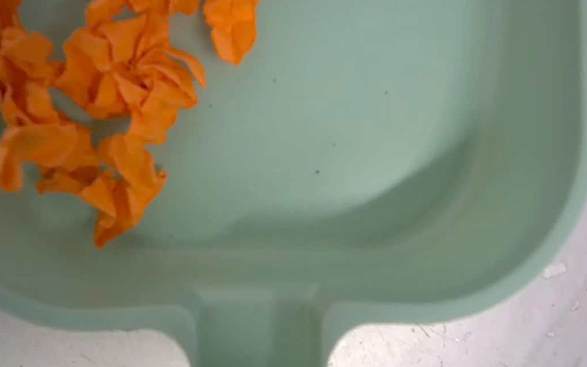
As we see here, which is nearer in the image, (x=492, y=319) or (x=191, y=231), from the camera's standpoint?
(x=191, y=231)

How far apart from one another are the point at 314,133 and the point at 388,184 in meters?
0.024

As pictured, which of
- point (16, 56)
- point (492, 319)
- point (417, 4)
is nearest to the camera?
point (16, 56)

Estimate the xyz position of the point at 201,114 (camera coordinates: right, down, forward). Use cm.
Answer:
(-2.4, -1.7, 10.0)

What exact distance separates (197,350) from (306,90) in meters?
0.065

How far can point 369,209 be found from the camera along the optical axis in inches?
4.19

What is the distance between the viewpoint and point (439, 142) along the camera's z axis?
4.26 inches

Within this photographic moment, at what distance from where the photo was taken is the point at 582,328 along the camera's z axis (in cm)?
16.9

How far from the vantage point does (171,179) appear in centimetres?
9.9

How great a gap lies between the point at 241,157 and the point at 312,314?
0.043m

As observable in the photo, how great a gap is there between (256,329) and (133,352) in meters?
0.097

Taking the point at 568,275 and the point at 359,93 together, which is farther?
the point at 568,275

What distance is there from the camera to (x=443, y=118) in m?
0.108

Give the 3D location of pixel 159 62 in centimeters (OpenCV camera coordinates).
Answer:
(-3.3, -2.7, 9.3)

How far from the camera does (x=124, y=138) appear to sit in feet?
0.303

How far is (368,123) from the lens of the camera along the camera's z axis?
106 mm

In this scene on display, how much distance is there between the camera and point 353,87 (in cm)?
10.5

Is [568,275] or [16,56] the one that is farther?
[568,275]

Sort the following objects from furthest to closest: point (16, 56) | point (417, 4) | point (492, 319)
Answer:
point (492, 319), point (417, 4), point (16, 56)

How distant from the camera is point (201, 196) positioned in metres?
0.100

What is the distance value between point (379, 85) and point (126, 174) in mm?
69

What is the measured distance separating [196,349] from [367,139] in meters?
0.065

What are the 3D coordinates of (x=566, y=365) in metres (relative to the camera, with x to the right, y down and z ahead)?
(0.113, 0.071, 0.169)
